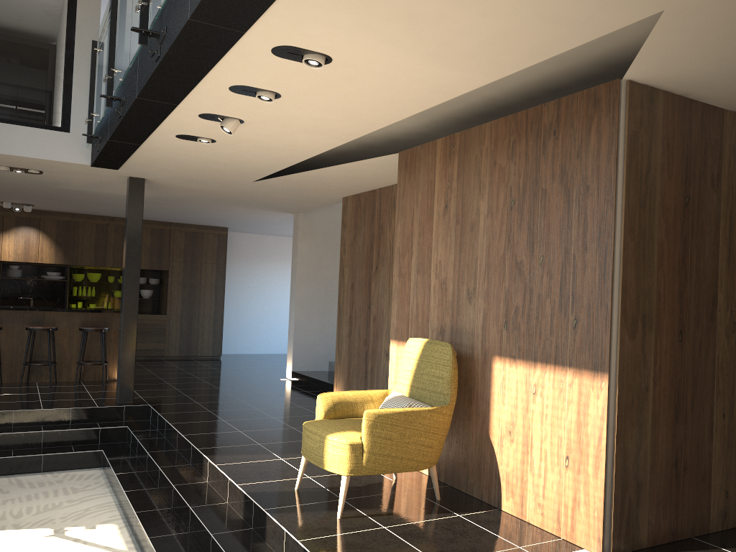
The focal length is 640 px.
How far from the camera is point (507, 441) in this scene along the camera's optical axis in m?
4.27

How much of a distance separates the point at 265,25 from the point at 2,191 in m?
7.87

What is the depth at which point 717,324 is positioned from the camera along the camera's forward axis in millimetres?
4035

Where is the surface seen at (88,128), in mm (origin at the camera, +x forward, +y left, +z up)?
(6249, 2745, 1534)

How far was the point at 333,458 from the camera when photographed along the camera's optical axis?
406 cm

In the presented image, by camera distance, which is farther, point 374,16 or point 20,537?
point 20,537

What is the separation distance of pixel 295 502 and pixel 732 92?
3722 mm

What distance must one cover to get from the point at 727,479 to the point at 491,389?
62.0 inches

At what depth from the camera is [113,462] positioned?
20.7ft

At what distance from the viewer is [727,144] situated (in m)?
4.08

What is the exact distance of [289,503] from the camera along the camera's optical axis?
13.9 feet

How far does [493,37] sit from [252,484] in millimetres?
3376

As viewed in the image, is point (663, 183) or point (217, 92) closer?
point (663, 183)

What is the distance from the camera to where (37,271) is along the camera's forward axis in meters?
12.1

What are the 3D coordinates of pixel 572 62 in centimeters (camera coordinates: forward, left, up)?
(424, -136, 148)

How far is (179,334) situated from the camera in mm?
12647

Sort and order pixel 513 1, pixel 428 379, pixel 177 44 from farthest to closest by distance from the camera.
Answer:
pixel 428 379 > pixel 177 44 > pixel 513 1

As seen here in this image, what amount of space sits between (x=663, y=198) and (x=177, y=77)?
301cm

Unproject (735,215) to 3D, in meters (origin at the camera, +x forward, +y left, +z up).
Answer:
(4.12, -2.38, 0.45)

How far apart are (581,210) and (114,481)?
188 inches

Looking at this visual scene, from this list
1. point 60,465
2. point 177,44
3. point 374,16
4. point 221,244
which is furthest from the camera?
point 221,244

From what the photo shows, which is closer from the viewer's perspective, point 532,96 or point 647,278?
point 647,278

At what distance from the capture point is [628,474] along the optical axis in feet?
11.9
